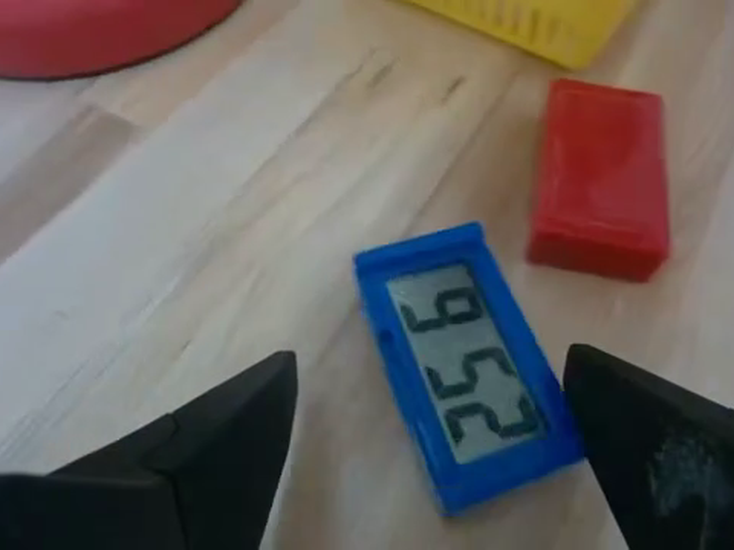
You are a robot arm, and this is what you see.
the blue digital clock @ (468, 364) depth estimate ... 11.0 centimeters
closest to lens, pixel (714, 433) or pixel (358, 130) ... Pixel (714, 433)
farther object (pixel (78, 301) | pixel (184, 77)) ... Pixel (184, 77)
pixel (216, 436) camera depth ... 6.8 centimeters
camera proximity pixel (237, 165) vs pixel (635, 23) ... Pixel (237, 165)
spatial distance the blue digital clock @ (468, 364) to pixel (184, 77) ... 15.4 centimeters
